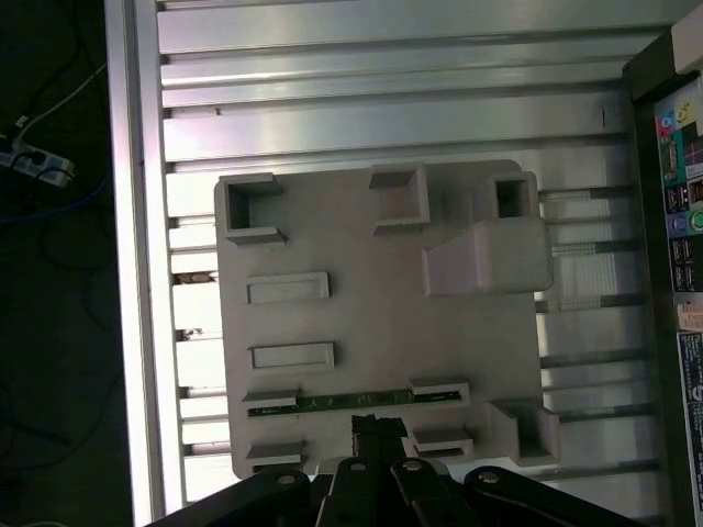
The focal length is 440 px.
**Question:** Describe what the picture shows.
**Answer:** A black gripper reaches over a grey plate with raised holders and a thin green strip, resting on a ribbed metal surface, with cables on the dark floor to the left and a sticker-covered object to the right.

**Question:** Estimate the real-world distance between the point at column 112, row 47 and the grey plastic fixture @ column 374, row 286. Give it in cm. Just the number.
**Answer:** 25.5

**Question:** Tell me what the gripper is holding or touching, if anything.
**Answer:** The gripper's tip is near the lower part of the grey plate, but it's unclear whether it is touching or holding anything.

**Question:** Please report the distance between the lens and the point at column 551, row 225. Give it in cm. Just the number.
**Answer:** 31.4

**Question:** Can you tell how far the grey plastic fixture @ column 374, row 286 is from the camera? Give it in cm. Just the number.
**Answer:** 30.1

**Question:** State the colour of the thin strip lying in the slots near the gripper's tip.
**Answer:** The thin strip is green.

